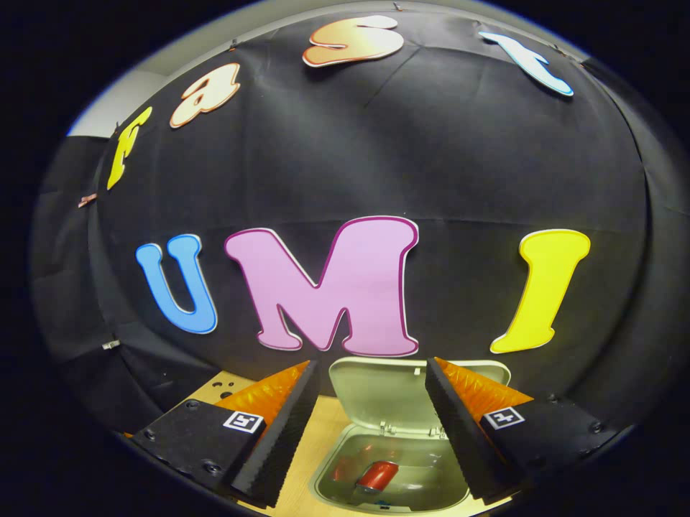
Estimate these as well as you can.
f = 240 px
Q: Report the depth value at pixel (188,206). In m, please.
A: Somewhere near 0.399 m.
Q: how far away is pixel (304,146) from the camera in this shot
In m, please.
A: Its depth is about 0.319 m.
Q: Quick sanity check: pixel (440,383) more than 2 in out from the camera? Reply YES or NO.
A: YES
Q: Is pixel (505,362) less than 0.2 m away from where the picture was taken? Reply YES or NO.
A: NO
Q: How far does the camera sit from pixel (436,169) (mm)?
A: The depth is 285 mm.
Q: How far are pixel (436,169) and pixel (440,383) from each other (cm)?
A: Straight line: 29.4 cm.
